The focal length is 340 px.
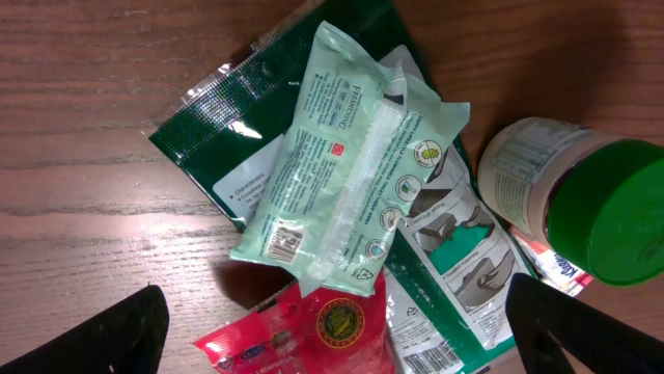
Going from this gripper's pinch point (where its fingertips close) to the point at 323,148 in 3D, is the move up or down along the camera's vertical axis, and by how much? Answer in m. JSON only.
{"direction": "up", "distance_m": 0.052}

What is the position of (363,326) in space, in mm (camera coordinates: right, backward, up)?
(21, -204, -85)

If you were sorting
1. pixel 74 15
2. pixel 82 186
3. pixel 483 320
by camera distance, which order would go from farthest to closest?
pixel 483 320 → pixel 82 186 → pixel 74 15

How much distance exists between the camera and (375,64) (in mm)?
158

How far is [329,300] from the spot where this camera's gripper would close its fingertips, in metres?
0.111

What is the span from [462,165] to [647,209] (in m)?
0.087

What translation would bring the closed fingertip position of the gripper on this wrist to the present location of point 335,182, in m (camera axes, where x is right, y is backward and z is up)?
(0.003, -0.068, 0.036)

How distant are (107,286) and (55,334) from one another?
4.7 centimetres

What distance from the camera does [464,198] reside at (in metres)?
0.208

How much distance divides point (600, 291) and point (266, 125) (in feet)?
1.048

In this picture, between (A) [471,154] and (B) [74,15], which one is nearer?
(B) [74,15]

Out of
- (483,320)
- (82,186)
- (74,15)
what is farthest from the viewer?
(483,320)

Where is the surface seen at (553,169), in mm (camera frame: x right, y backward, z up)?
(109, -163, 8)

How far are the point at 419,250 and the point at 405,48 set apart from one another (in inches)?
4.74

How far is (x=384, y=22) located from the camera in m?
0.170

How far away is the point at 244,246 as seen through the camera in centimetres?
17.9

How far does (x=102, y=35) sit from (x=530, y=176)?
218 mm

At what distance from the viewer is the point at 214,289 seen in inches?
8.42

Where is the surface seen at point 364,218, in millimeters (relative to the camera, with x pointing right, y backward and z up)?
(18, -167, -16)

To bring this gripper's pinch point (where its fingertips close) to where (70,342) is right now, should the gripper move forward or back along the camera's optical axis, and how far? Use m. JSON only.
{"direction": "back", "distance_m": 0.030}

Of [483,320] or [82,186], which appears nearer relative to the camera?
[82,186]

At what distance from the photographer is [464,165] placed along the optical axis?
20.8 centimetres

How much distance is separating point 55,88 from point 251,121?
0.091 meters

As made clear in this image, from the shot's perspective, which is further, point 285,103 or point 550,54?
point 550,54

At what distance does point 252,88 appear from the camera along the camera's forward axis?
17.0cm

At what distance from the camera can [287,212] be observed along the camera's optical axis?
0.550 ft

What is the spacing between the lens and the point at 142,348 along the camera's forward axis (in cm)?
8.4
